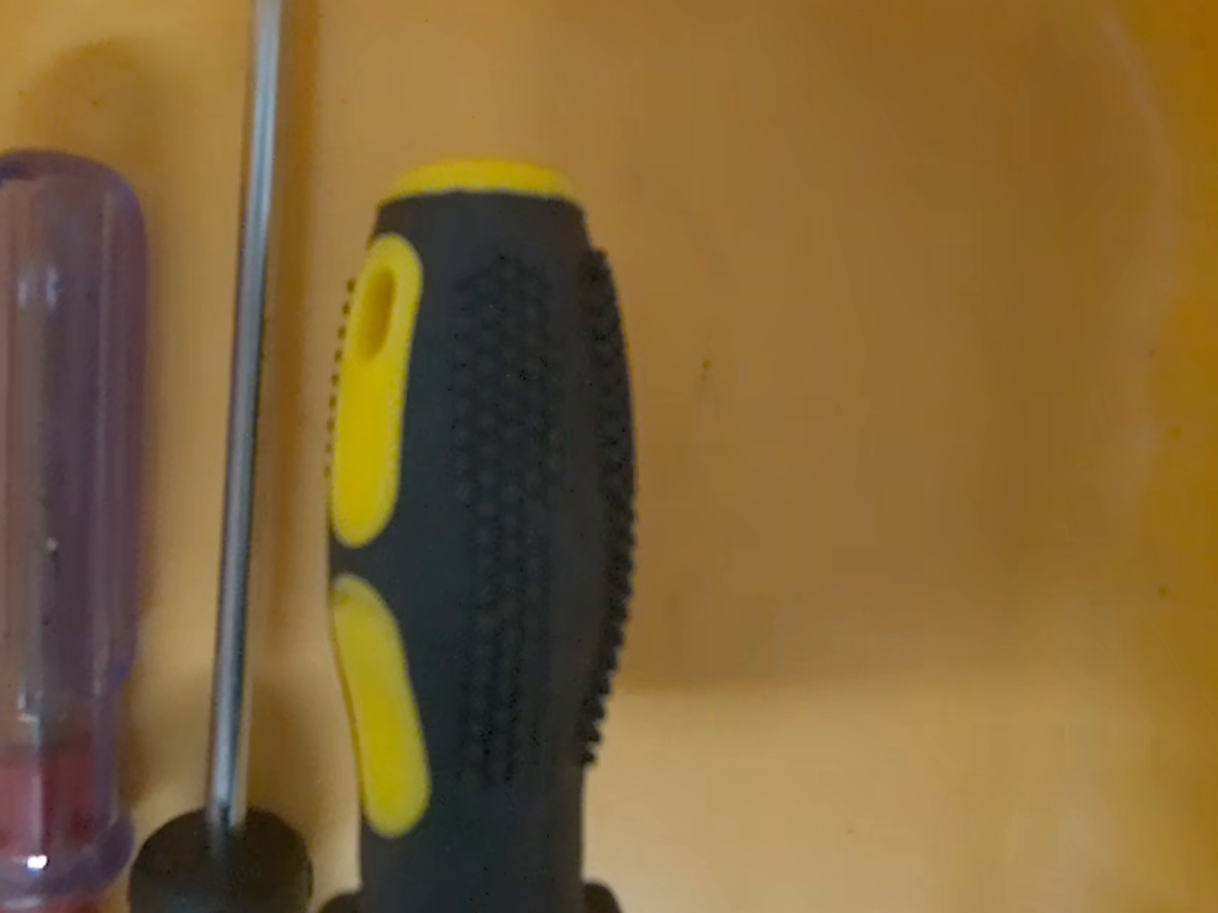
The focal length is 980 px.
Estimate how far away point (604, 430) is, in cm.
7.1
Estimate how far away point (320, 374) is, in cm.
12.0
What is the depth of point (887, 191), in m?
0.108
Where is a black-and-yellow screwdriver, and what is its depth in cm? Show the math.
Position in the image: (480, 425)
Edges: (349, 708), (603, 708)
Span in pixels = 603 - 349 = 254 px
True span: about 1.9 cm
Depth = focal length * true span / span in pixels = 980 * 1.9 / 254 = 7.3 cm
